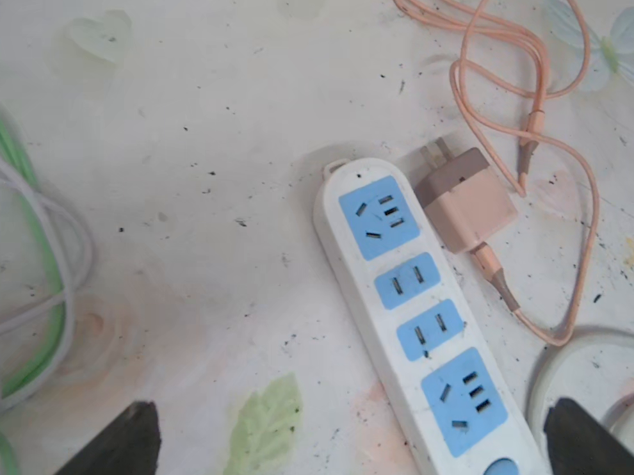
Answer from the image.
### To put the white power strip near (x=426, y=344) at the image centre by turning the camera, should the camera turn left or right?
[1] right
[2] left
1

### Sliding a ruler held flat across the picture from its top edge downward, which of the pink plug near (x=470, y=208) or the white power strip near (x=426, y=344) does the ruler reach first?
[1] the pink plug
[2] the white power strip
1

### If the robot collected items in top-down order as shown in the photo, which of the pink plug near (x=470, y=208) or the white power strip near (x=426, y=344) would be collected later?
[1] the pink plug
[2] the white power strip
2

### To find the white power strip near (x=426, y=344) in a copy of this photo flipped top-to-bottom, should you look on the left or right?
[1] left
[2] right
2

